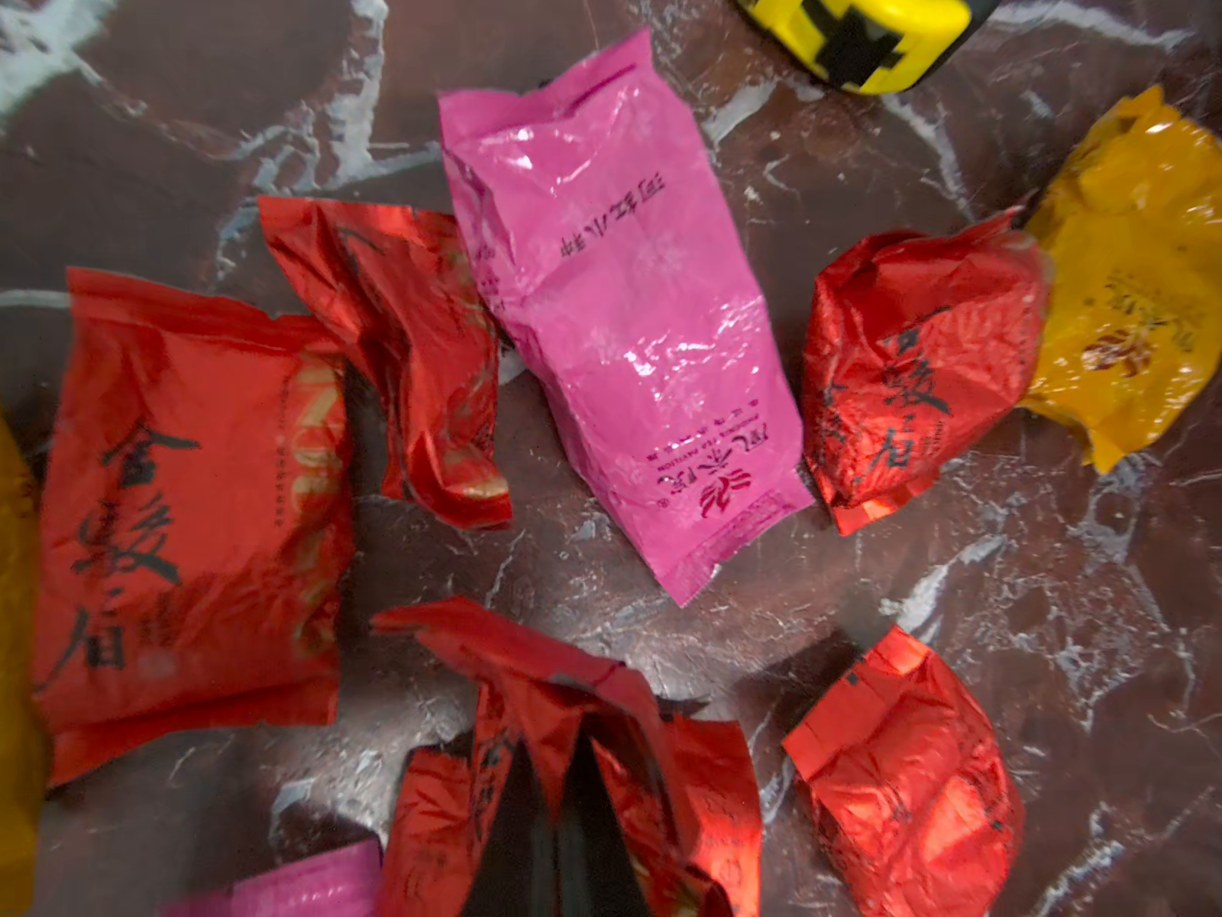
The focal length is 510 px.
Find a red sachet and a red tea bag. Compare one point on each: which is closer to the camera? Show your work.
Red sachet: pixel (198, 526), depth ≈ 10.6 cm
Red tea bag: pixel (906, 785), depth ≈ 14.2 cm
Comparison: 10.6 < 14.2
Answer: red sachet
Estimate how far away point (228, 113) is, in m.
0.136
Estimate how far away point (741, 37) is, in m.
0.173
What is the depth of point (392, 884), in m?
0.122
